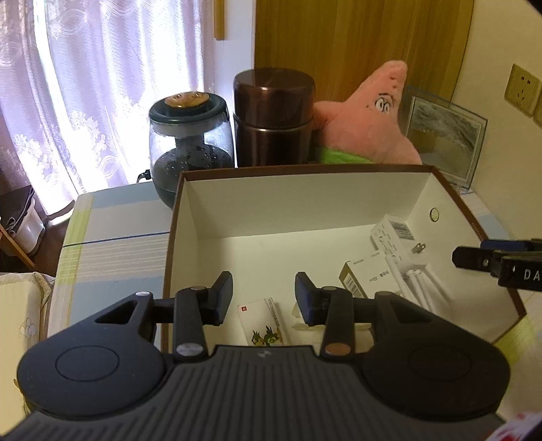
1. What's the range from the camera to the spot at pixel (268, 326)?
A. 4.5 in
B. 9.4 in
B
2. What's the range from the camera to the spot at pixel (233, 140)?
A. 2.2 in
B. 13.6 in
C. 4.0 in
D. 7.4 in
B
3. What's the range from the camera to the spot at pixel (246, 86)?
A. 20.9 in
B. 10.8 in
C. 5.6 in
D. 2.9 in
B
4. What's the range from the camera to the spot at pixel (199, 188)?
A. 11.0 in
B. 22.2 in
A
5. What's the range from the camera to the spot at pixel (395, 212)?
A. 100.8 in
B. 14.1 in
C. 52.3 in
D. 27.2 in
B
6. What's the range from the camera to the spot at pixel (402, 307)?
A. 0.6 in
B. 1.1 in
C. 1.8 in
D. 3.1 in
D
